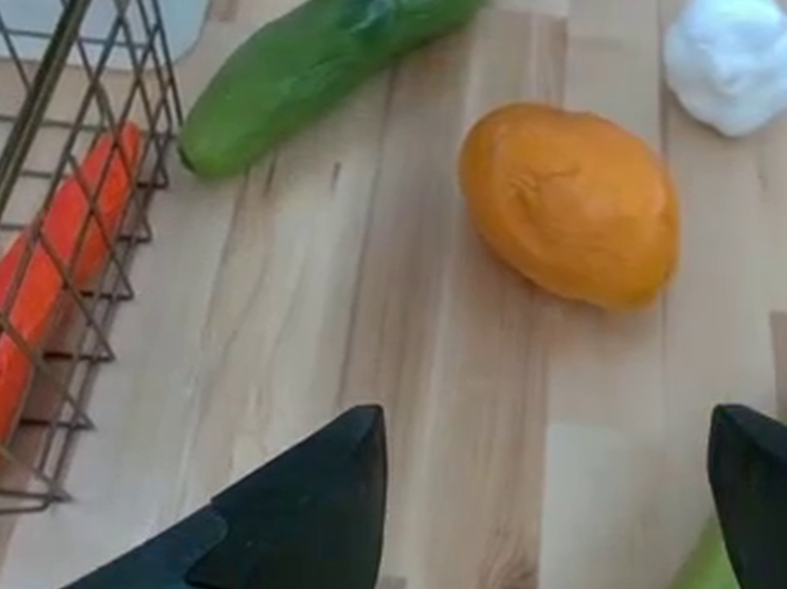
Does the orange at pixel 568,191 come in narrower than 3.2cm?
no
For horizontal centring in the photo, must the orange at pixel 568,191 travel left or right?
left
